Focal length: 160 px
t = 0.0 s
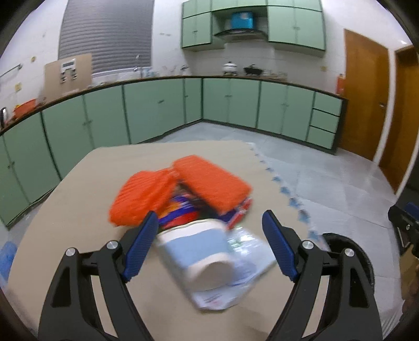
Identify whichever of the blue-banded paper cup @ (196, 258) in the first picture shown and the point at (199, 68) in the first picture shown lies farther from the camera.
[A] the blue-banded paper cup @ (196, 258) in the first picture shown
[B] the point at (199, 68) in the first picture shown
B
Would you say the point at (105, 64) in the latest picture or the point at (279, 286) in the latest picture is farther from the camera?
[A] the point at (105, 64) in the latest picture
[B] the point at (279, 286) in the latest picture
A
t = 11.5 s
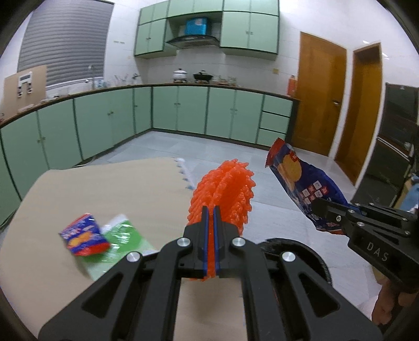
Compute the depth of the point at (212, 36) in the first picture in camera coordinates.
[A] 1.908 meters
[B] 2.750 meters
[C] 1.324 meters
A
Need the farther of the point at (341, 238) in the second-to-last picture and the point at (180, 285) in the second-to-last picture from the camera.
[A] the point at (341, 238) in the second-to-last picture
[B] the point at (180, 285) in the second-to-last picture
A
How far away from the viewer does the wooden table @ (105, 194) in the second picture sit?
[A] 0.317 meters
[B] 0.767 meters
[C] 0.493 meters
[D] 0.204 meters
A
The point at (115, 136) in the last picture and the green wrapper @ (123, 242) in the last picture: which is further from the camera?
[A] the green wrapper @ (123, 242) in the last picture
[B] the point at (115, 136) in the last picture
B
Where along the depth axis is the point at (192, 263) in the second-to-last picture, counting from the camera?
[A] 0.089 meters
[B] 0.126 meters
B
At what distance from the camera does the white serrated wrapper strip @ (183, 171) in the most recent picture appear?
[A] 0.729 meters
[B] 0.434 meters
B
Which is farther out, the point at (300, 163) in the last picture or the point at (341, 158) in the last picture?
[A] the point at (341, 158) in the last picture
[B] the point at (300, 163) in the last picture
A
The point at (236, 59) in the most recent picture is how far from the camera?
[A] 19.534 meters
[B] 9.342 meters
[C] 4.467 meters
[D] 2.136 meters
D
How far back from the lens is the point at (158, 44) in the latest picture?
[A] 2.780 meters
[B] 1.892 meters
B
